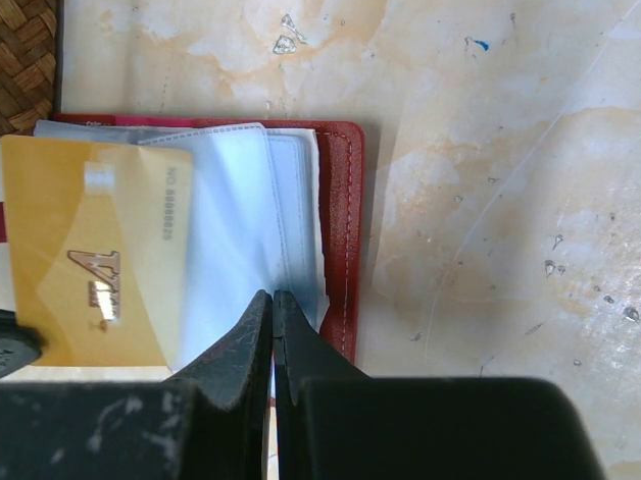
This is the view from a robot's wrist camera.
<question>How far back from the lens is the yellow credit card? Give it in centimeters.</question>
<answer>13.9cm</answer>
<question>For my lab report, what is the width of the yellow credit card? Give it in centimeters.</question>
<answer>5.5cm</answer>
